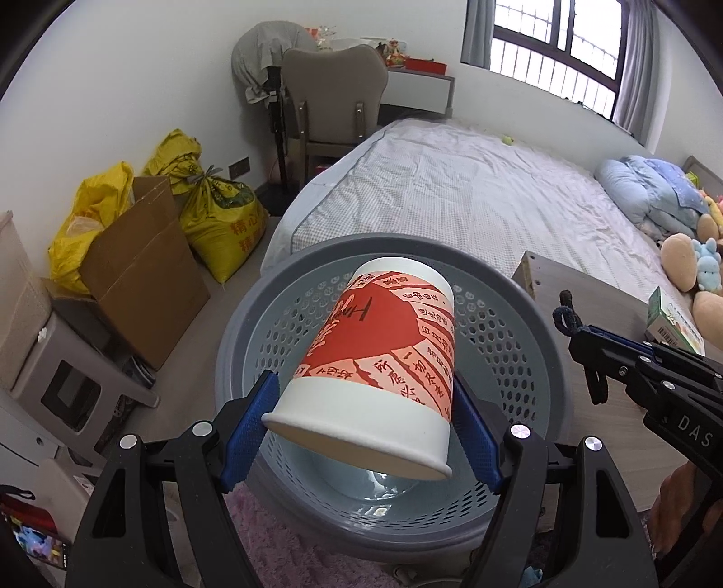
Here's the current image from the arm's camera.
For this image, determine the depth of the spot at pixel (232,106). Measure in millimetres. Format: JSON

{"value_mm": 1022}

Is it the case that the spot at pixel (531,446) lies farther from the camera than the spot at pixel (257,428)? Format: JSON

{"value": false}

Distance of the spot at pixel (590,338) from the lens, in millimetres? Format: JSON

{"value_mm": 112}

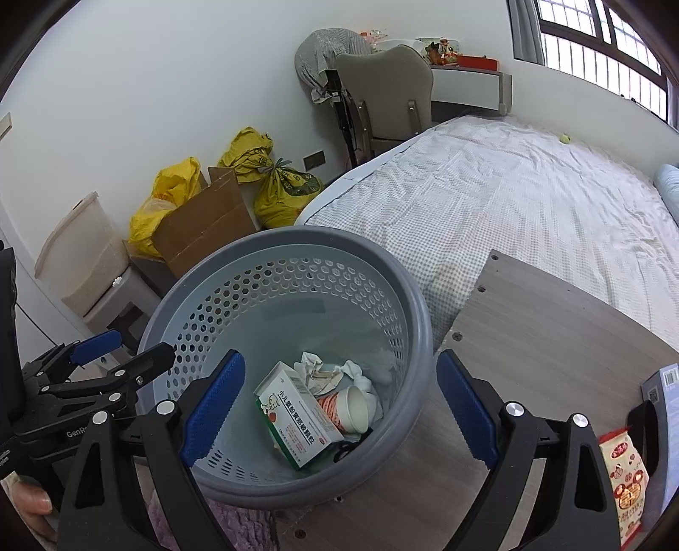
For this image, determine the depth of the spot at pixel (408,283). Measure in millimetres. Format: JSON

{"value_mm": 198}

Is it the case that the spot at pixel (376,414) lies farther from the camera than the spot at pixel (508,161)? Format: JSON

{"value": false}

Distance of the spot at pixel (219,162) from the lens, in millimetres? Format: JSON

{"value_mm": 1041}

